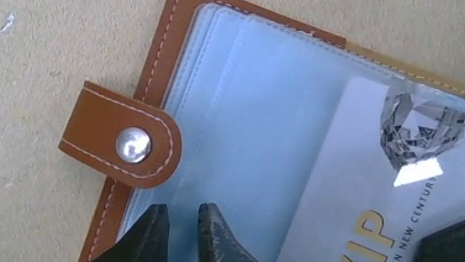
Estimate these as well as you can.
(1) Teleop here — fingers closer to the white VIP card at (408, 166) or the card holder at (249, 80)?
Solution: card holder
